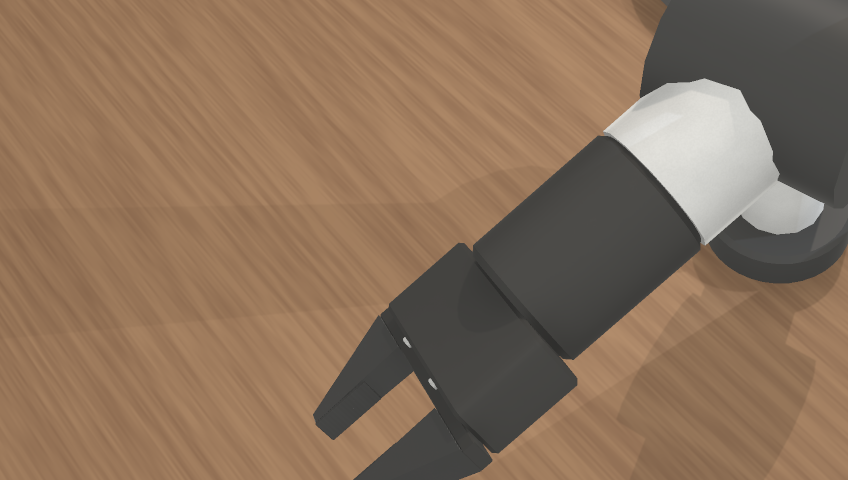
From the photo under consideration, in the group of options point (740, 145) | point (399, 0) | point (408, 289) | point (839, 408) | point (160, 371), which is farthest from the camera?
point (399, 0)

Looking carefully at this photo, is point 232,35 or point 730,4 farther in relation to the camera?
point 232,35

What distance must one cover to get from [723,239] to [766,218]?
3.5 centimetres

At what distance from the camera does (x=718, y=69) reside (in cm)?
49.5

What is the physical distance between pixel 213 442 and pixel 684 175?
1.728ft

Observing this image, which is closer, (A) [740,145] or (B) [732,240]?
(A) [740,145]

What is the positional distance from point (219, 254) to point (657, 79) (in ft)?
1.846

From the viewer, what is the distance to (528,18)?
3.577 feet

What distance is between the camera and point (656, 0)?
3.541ft

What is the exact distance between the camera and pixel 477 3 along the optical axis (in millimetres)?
1108

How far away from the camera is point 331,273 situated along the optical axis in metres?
0.985

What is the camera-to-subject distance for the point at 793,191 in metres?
0.860

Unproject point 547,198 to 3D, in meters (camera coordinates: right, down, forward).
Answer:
(0.048, -0.016, 0.508)

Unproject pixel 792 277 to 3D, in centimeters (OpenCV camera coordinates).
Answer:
(25.9, 2.6, 91.1)

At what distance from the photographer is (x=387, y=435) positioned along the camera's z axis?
907 mm

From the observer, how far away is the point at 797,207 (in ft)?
2.875

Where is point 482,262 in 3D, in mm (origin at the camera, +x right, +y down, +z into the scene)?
(23, 9, 509)

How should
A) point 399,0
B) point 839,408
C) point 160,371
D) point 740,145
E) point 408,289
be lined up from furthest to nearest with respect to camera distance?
1. point 399,0
2. point 160,371
3. point 839,408
4. point 408,289
5. point 740,145

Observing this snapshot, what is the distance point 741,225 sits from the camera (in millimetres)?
913

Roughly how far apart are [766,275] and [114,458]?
0.483 metres

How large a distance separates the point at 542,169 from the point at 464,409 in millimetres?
542

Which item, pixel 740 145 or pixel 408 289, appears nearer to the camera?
pixel 740 145

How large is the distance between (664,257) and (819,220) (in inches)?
17.49
